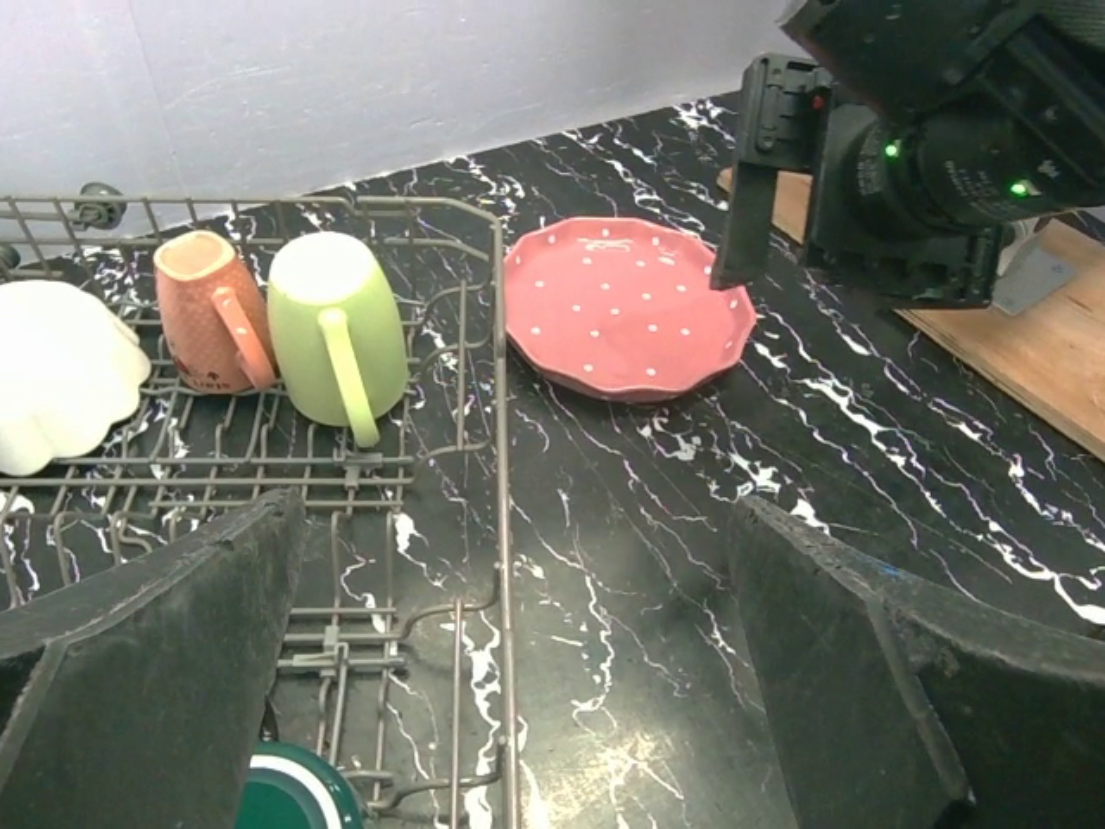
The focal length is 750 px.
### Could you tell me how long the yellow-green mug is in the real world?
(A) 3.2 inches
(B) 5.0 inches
(B) 5.0 inches

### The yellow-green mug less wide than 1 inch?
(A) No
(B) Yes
(A) No

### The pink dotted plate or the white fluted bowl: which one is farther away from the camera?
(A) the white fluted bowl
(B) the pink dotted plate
(B) the pink dotted plate

